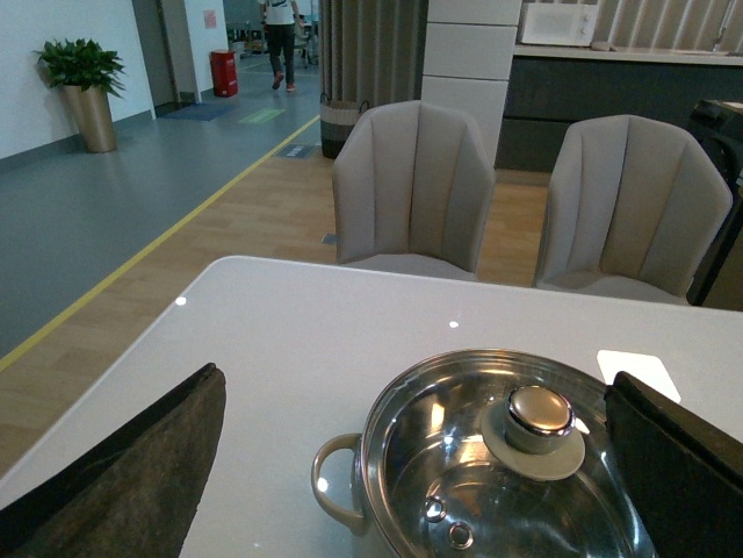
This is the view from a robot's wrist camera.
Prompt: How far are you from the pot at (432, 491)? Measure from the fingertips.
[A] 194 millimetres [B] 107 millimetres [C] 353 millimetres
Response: C

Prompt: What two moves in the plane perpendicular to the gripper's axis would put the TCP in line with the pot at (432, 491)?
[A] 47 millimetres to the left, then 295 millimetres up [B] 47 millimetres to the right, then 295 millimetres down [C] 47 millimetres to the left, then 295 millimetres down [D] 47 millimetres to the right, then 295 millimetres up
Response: B

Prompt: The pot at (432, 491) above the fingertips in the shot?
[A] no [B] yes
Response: A

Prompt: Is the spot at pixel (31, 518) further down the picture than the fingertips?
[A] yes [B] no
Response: A

